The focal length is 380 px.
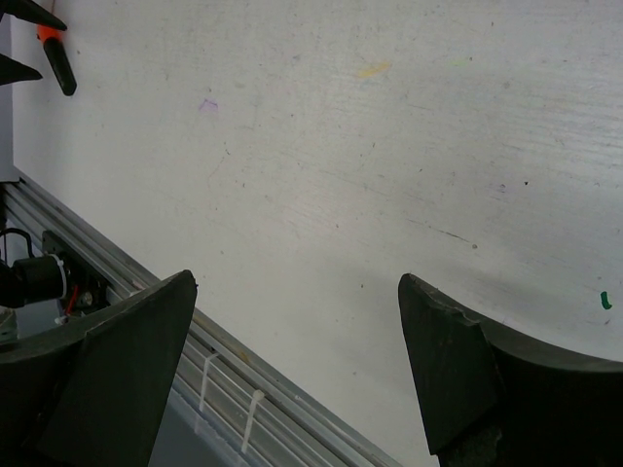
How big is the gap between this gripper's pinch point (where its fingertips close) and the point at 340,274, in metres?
0.12

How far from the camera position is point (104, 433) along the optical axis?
8.7 centimetres

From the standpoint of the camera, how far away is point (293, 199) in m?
0.28

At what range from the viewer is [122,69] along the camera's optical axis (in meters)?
0.41

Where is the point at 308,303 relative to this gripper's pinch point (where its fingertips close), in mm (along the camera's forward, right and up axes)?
(134, 4, -31)

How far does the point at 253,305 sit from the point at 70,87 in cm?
39.1

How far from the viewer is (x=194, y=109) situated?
0.34 meters

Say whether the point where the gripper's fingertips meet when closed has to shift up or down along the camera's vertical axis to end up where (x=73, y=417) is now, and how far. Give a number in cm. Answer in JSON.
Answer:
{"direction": "down", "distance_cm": 1.9}

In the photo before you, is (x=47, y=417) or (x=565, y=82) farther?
(x=565, y=82)

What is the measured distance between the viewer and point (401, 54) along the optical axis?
0.719 feet

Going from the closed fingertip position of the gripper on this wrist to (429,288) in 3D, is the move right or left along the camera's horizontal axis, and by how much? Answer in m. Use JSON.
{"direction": "right", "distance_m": 0.046}

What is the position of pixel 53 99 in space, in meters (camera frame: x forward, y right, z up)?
(0.530, -0.364, 0.196)

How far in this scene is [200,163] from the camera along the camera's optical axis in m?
0.34

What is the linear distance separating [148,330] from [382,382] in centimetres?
18.3

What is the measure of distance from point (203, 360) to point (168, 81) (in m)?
0.28

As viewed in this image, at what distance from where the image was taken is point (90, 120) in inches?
18.48

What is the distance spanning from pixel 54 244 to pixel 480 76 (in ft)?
2.03

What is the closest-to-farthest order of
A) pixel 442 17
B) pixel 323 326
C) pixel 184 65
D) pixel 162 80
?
pixel 442 17
pixel 323 326
pixel 184 65
pixel 162 80

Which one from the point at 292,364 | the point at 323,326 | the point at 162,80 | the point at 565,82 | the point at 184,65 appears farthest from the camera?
the point at 162,80

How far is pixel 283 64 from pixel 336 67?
4.7 centimetres

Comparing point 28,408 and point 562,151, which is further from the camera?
point 562,151

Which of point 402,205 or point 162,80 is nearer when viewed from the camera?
point 402,205

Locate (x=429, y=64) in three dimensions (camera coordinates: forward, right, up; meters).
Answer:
(0.210, 0.065, 0.097)

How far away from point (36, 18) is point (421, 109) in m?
0.48

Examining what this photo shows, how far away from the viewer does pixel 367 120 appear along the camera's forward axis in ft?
0.78

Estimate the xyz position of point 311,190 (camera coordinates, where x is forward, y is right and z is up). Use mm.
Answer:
(270, 0, 35)

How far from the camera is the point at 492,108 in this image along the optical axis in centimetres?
19.3
